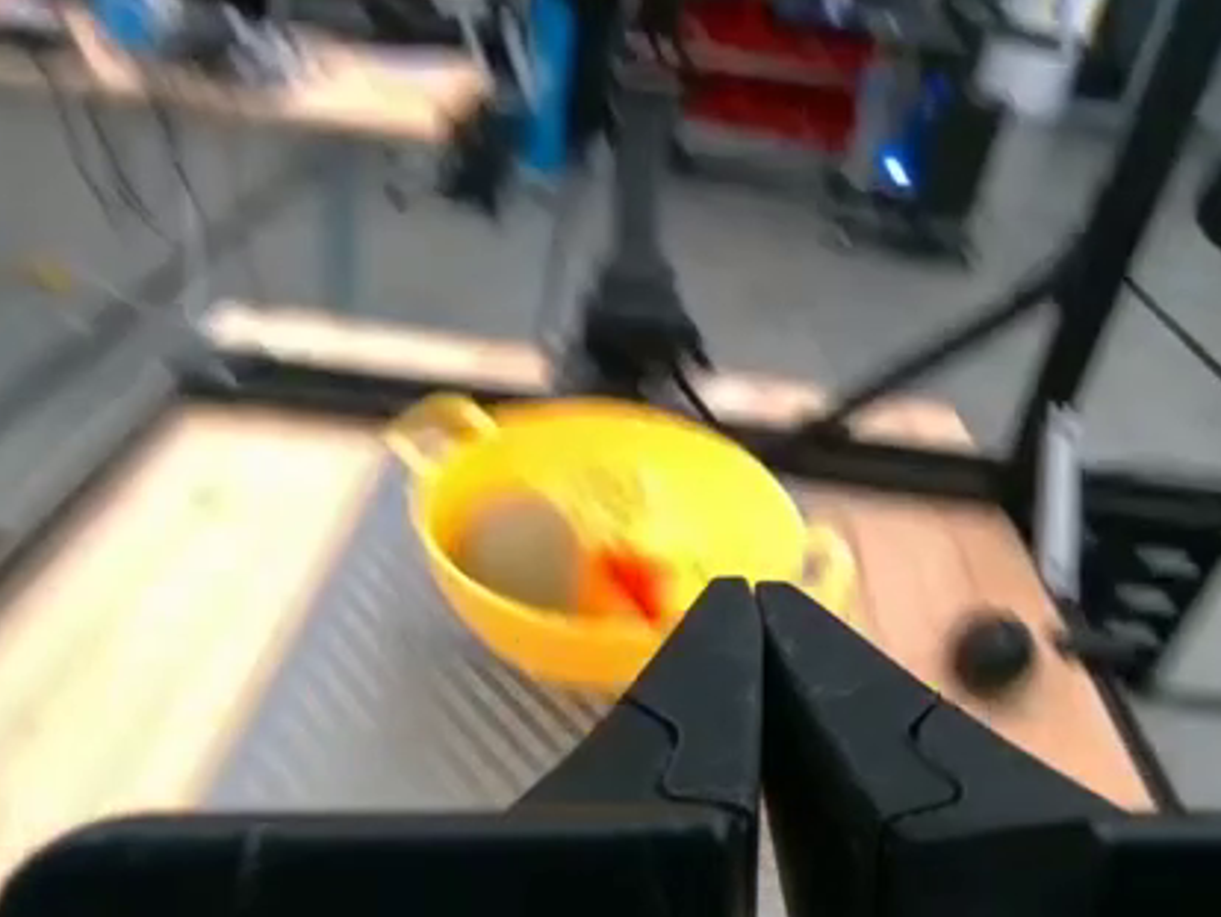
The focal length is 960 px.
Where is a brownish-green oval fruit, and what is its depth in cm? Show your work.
Position in the image: (520, 546)
Endpoints: (469, 519), (580, 575)
Size in the image = sqrt((580 - 469)**2 + (575 - 519)**2) = 124 px
Real size ~ 5.0 cm
Depth = focal length * real size / size in the image = 960 * 5.0 / 124 = 38.7 cm
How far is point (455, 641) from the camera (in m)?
0.40
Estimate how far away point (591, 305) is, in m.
0.77
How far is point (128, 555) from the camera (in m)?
0.64
